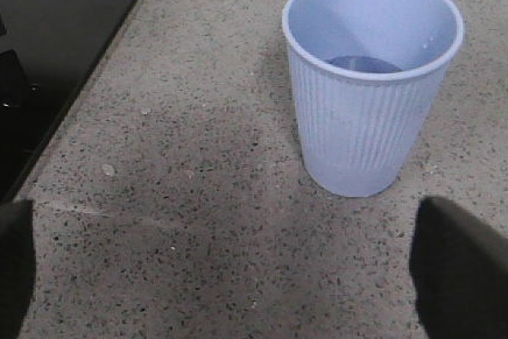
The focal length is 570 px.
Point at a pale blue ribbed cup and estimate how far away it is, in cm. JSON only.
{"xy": [380, 22], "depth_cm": 31.4}
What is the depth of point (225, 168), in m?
0.346
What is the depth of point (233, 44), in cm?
42.9
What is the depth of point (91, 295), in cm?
29.4
